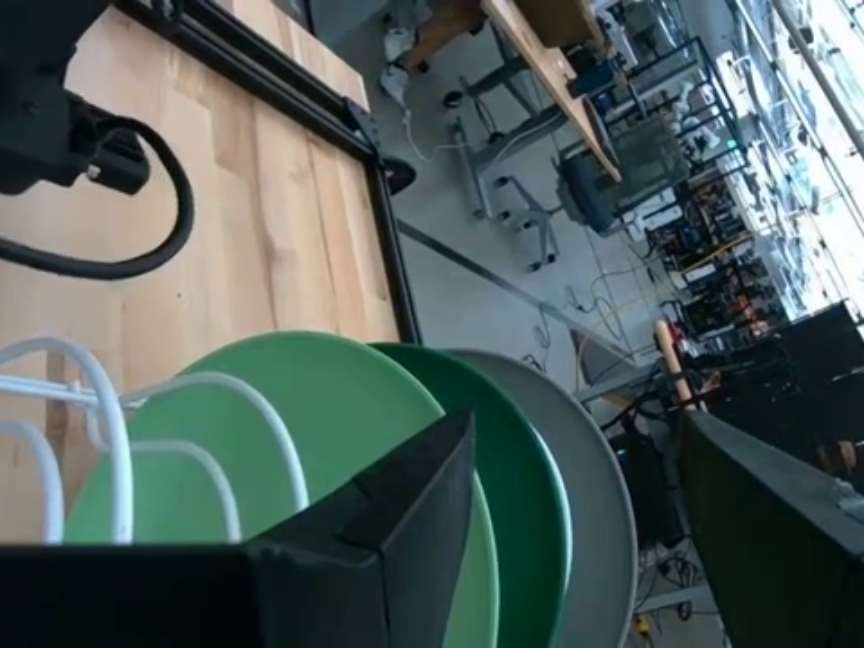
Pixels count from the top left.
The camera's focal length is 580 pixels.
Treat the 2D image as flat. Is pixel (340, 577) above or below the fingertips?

below

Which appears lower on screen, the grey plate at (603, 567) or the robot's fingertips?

the grey plate at (603, 567)

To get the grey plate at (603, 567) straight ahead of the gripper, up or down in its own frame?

down

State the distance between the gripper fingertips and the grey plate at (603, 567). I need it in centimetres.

26.7

